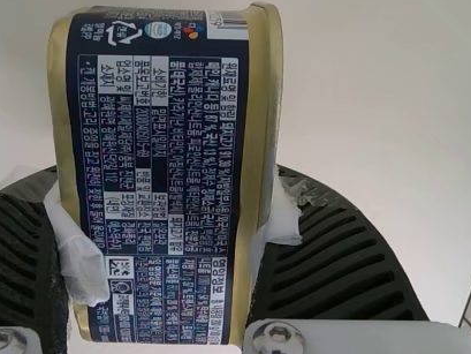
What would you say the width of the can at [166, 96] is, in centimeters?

4.6

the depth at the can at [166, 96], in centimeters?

9.0

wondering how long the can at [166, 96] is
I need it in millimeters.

78

